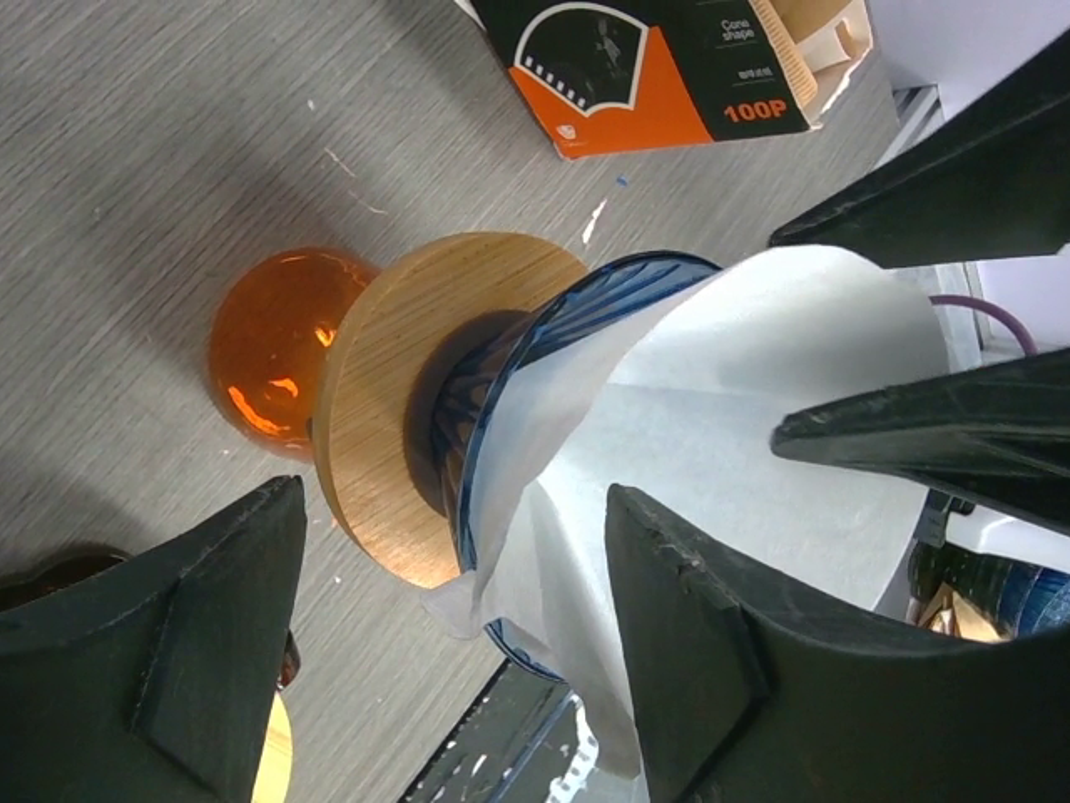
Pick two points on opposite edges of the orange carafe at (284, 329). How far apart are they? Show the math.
Actual size ≈ 8.2 cm
Edge pixels: (247, 434), (313, 248)
Size in the image = √((313 − 247)² + (434 − 248)²) = 197 px
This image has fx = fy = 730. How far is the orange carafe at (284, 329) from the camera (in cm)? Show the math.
Depth = focal length × actual size ÷ size in the image = 730 × 8.2 ÷ 197 = 30.4 cm
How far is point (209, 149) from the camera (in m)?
0.274
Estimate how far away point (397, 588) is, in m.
0.367
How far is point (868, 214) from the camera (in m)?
0.158
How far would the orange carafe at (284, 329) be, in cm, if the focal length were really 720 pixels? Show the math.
Depth = focal length × actual size ÷ size in the image = 720 × 8.2 ÷ 197 = 30.0 cm
